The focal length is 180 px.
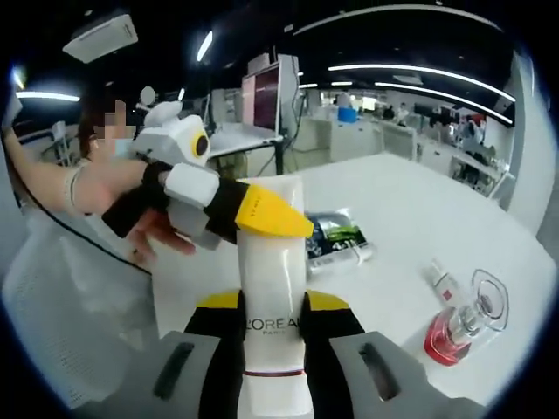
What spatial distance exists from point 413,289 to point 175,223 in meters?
0.325

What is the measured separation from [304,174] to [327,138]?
9.920 ft

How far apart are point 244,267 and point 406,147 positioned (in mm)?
1996

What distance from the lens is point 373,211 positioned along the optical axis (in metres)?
0.412

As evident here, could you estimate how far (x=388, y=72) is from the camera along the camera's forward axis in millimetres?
3219

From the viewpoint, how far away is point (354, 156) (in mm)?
2486

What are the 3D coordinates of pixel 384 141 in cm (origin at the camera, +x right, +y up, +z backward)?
(119.6, 75.8, -169.8)

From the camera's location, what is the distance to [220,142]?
56.9 centimetres

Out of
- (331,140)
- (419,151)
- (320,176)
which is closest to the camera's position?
(320,176)

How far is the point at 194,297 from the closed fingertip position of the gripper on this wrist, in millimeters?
186

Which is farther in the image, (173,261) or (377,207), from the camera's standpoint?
(377,207)

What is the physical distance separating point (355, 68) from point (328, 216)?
17.619ft

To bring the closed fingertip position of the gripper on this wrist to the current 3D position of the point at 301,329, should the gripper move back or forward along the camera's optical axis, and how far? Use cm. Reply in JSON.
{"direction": "back", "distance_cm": 4.0}

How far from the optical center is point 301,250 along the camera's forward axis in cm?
11.0

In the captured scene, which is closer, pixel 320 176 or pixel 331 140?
pixel 320 176

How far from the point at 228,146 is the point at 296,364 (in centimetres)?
53.4

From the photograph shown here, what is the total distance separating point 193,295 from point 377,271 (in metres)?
0.292

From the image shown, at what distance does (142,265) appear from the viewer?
0.280 metres

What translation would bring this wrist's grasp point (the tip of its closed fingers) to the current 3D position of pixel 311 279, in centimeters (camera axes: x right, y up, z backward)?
(4.1, -4.9, -13.3)

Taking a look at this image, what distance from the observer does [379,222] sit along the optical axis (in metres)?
0.374

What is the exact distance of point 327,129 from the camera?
3.125 meters

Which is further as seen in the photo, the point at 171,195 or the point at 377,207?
the point at 377,207

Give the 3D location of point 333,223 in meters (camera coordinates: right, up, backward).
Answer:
(0.117, -0.026, -0.371)

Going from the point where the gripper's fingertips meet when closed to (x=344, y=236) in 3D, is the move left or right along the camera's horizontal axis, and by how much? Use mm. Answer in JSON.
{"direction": "right", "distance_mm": 118}

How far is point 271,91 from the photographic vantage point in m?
0.488

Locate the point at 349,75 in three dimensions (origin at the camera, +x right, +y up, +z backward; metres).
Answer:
(1.987, 3.668, -3.756)

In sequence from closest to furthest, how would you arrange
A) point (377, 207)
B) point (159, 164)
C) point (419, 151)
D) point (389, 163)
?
point (159, 164), point (377, 207), point (389, 163), point (419, 151)
